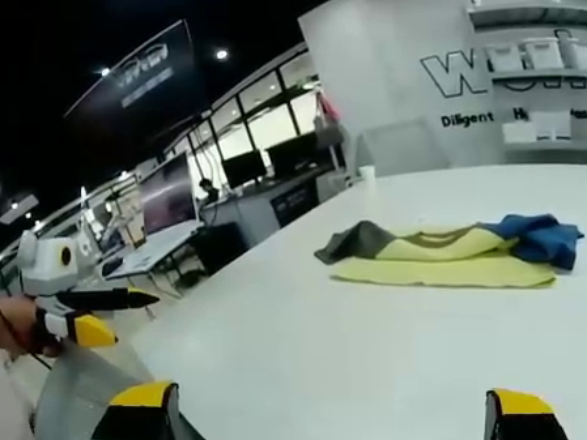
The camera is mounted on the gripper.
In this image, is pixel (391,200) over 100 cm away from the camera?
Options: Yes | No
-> No
